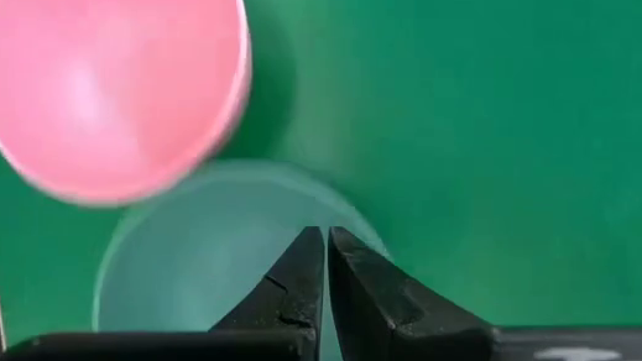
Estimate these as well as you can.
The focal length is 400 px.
For this image, is the teal bowl at (186, 270) less than 23 inches away from the camera? Reply YES or NO. Answer: YES
For this image, is the surface at (197, 319) less than 20 inches away from the camera? Reply YES or NO. Answer: YES
For this image, is the surface at (342, 265) less than 6 inches away from the camera? Reply YES or NO. Answer: YES
For this image, is the surface at (168, 152) less than 20 inches away from the camera? Reply YES or NO. Answer: YES
For this image, is the surface at (323, 78) less than 20 inches away from the camera? Reply YES or NO. Answer: YES
For this image, is the surface at (609, 121) less than 5 inches away from the camera? Reply YES or NO. Answer: NO
Depth to the surface at (528, 282), please. (in inches) A rough figure will do. Answer: 9
What's the distance from my viewpoint to the surface at (136, 101) in inches? A rough figure will do. Answer: 10
